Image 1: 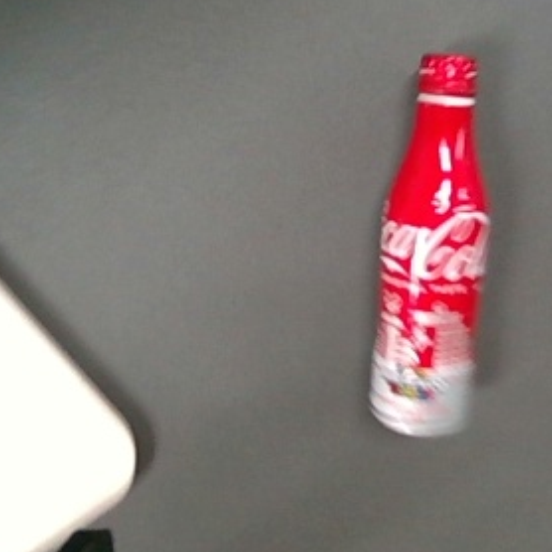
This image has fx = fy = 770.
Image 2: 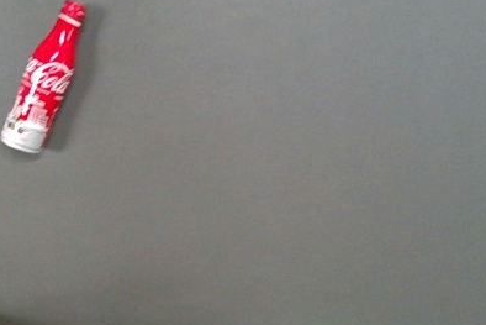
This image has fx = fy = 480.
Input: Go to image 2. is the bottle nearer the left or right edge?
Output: left
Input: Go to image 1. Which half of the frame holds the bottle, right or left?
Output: right
